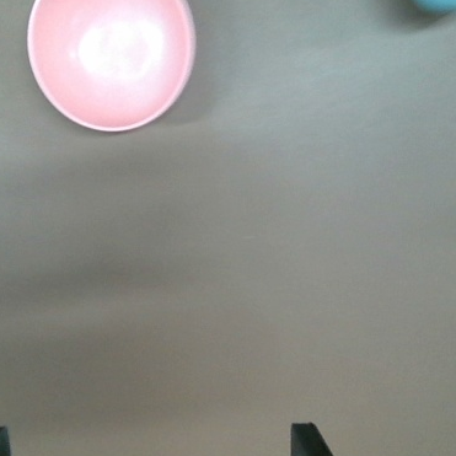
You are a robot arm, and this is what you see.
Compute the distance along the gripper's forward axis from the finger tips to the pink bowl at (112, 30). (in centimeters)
28.7 cm
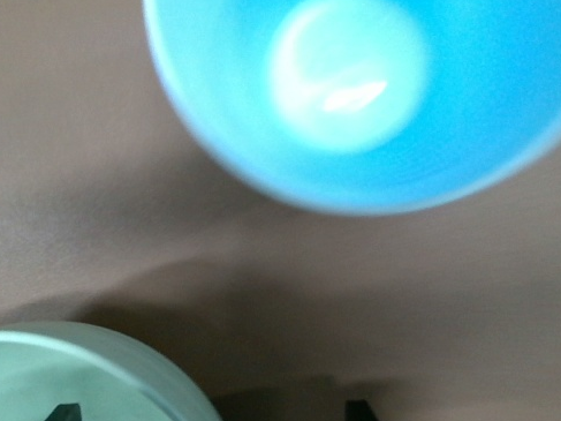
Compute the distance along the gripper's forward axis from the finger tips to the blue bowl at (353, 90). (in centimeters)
1.0 cm
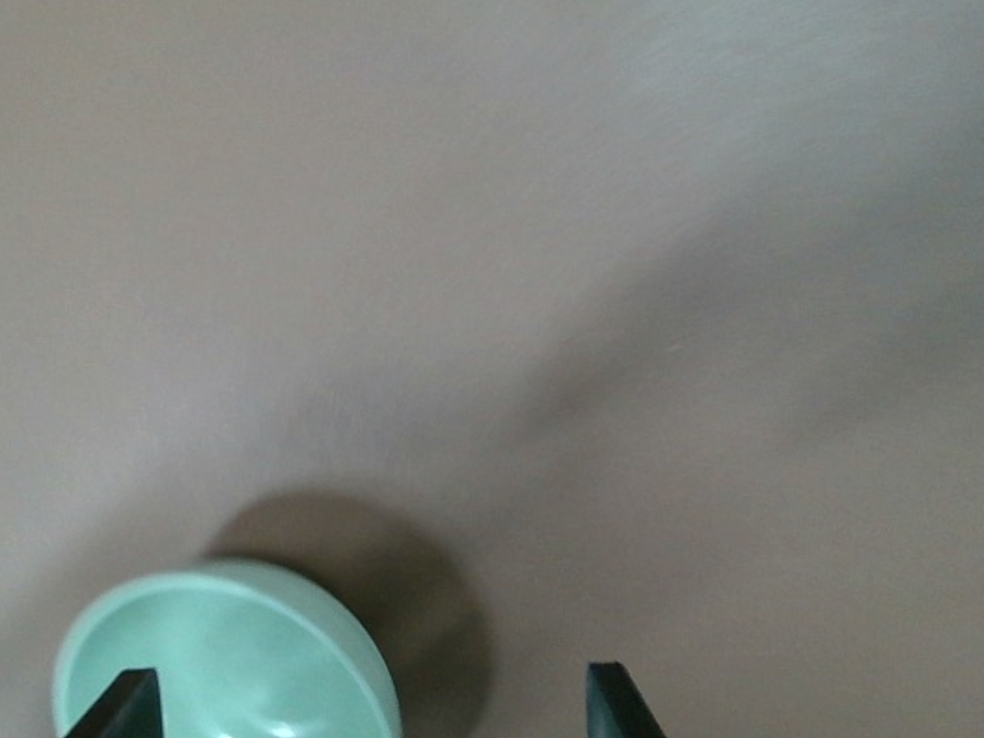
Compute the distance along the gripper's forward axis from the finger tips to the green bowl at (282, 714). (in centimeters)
12.1 cm
